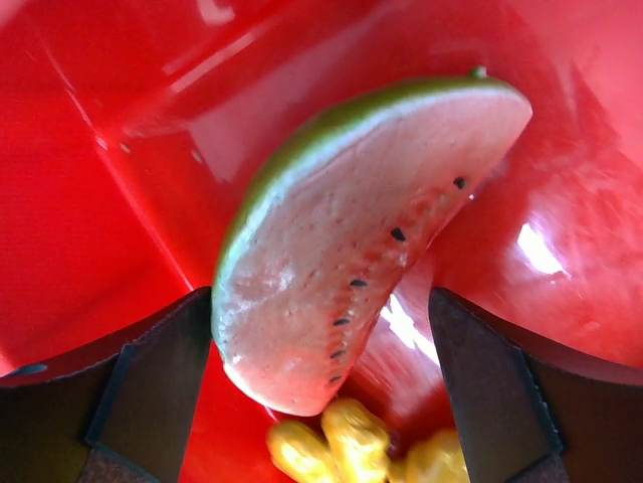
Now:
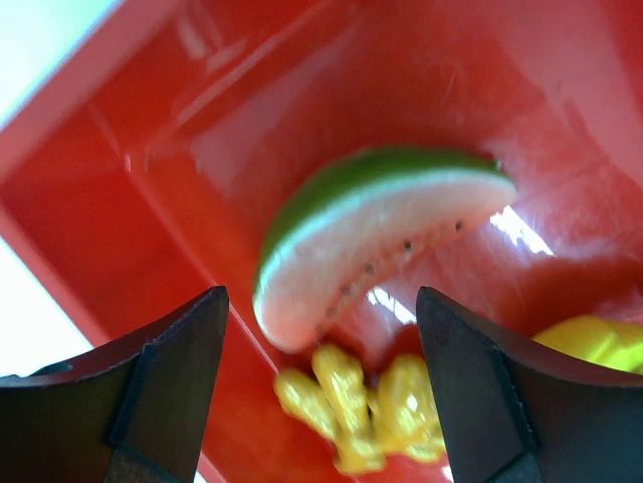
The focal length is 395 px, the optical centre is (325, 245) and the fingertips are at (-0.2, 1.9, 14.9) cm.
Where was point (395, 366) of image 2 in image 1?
[437, 444]
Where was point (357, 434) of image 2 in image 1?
out of view
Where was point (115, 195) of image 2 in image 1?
[78, 183]
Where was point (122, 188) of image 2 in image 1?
[92, 173]
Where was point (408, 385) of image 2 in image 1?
[452, 474]
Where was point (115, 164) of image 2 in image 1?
[83, 140]
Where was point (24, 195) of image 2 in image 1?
out of view
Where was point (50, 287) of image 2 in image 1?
out of view
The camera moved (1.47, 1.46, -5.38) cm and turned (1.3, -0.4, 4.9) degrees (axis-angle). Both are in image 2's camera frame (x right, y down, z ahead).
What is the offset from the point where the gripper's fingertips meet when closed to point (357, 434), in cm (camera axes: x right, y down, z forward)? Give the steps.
Match in image 1: out of view, so can't triangulate
Depth: about 23.9 cm
Right of the camera = (x - centre x) * depth / focal length = (357 - 325) * 23.9 / 395 = 1.9 cm
Down from the camera = (y - centre y) * depth / focal length = (434 - 245) * 23.9 / 395 = 11.4 cm
Offset = (right, down, depth) - fingertips = (1.9, 11.4, 23.9) - (-0.2, 1.9, 14.9) = (2.1, 9.5, 9.0) cm
Between the fingers? no
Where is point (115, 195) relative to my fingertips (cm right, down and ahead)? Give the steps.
Match in image 1: (78, 183)
Lens distortion: small
With the camera's turn undone = (78, 183) rotated by (-1.3, 0.4, -4.9) degrees = (78, 213)
Shift in x = 78 - 115 = -37 px
Pixels from centre = 78 - 325 = -247 px
Depth = (focal length * move right - pixels from centre * move ahead) / shift = (395 * 1.47 - (-247) * (-5.38)) / (-37) = (580.65 - 1328.86) / (-37) = -748.21 / (-37) = 20.2 cm
Right of the camera: about -10.9 cm
Down from the camera: about -2.6 cm
Offset = (right, down, depth) - fingertips = (-10.9, -2.6, 20.2) - (-0.2, 1.9, 14.9) = (-10.7, -4.5, 5.3) cm
Between the fingers? no
